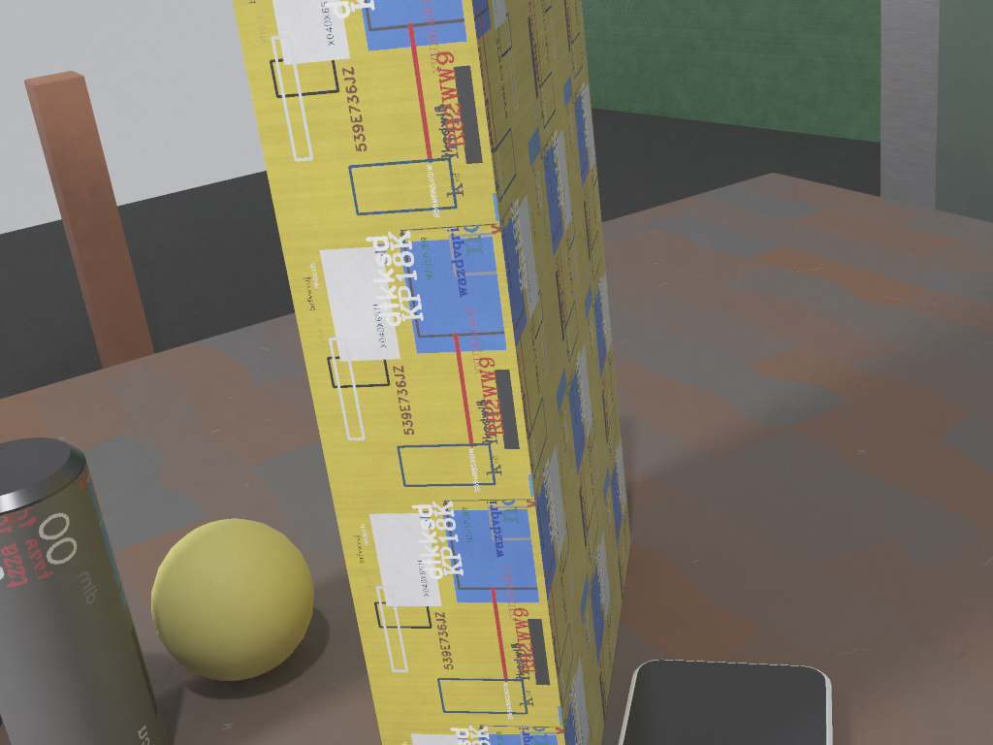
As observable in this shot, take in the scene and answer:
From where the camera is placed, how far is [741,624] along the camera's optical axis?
50.4 centimetres

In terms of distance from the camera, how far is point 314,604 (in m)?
0.557

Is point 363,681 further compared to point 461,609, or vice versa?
point 363,681

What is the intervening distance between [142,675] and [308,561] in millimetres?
150

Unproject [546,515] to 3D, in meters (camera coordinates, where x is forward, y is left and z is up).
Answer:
(0.352, -0.015, -0.042)

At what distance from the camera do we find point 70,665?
1.377ft

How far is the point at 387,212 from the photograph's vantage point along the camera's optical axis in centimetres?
30.8

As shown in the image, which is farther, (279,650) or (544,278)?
(279,650)

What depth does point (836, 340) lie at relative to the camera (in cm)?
75.9

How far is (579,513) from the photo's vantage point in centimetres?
41.6

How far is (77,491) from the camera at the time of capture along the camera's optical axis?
411mm

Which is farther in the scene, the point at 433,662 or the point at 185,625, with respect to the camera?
the point at 185,625

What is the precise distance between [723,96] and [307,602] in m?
4.469

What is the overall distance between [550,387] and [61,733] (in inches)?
8.59

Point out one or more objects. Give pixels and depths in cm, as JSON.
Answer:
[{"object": "ball", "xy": [232, 599], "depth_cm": 47.5}]

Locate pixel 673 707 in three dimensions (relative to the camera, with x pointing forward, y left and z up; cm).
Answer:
(44.9, -6.6, -12.4)

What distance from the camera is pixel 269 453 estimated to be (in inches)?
27.91

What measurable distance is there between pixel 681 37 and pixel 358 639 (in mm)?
4555
